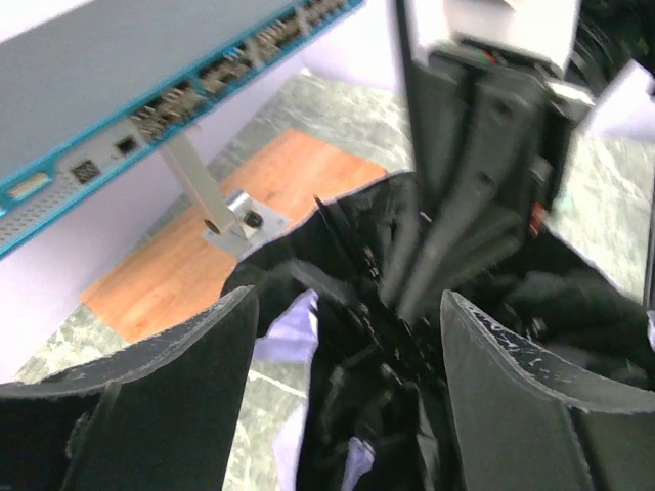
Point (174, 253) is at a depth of 673mm.
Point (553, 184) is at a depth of 213mm.
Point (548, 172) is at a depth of 205mm.
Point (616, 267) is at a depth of 564mm.
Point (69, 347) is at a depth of 614mm.
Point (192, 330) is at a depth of 105mm.
